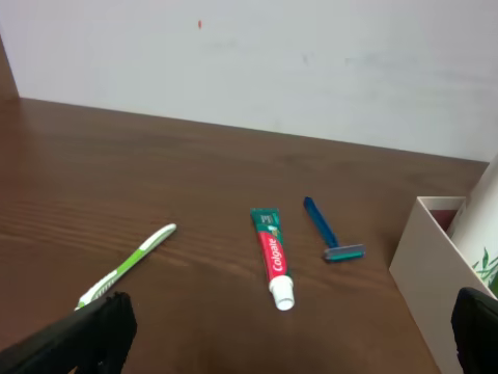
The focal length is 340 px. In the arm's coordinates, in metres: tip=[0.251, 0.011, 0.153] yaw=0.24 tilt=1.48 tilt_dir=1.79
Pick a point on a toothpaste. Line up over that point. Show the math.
Toothpaste: pixel (266, 216)
Going straight down, the gripper lands: below the picture
Error right in the picture ≈ -0.002 m
Error up in the picture ≈ 0.249 m
Picture right, in the arm's axes = (cos(yaw), sin(yaw)) = (cos(0.24), sin(0.24)) = (0.971, 0.238)
Picture up, in the arm's axes = (-sin(yaw), cos(yaw)) = (-0.238, 0.971)
Move = error right × picture right + error up × picture up = -0.002 × (0.971, 0.238) + 0.249 × (-0.238, 0.971) = (-0.061, 0.241) m
New position = tip + move = (0.251, 0.011) + (-0.061, 0.241) = (0.190, 0.252) m
Distance to move = √((-0.061)² + 0.241²) = 0.249 m
Already lined up (within 0.02 m)? 0.249 ≥ 0.02, so no
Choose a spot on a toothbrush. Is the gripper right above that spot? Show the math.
Toothbrush: pixel (162, 234)
Going straight down, the gripper lands: below the picture
Error right in the picture ≈ -0.107 m
Error up in the picture ≈ 0.206 m
Picture right, in the arm's axes = (cos(yaw), sin(yaw)) = (cos(0.24), sin(0.24)) = (0.971, 0.238)
Picture up, in the arm's axes = (-sin(yaw), cos(yaw)) = (-0.238, 0.971)
Move = error right × picture right + error up × picture up = -0.107 × (0.971, 0.238) + 0.206 × (-0.238, 0.971) = (-0.153, 0.175) m
New position = tip + move = (0.251, 0.011) + (-0.153, 0.175) = (0.098, 0.186) m
Distance to move = √((-0.153)² + 0.175²) = 0.232 m
Lined up (within 0.02 m)? 0.232 ≥ 0.02, so no
